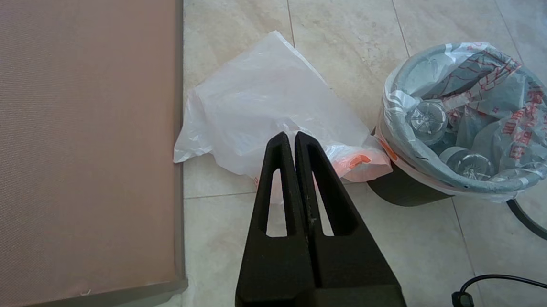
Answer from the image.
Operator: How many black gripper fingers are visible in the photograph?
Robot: Two black gripper fingers are visible.
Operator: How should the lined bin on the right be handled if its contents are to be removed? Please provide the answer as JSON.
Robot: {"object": "lined bin", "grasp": "gather the liner around the rim", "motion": "lift slowly and straight upward", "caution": "avoid tearing the liner or spilling the contents"}
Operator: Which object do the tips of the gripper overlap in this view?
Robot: The tips of the gripper overlap a white plastic bag with orange-red printing.
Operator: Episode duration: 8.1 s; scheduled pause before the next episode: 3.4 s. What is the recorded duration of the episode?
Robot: 8.1 s
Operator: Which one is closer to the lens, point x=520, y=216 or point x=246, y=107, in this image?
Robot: point x=246, y=107
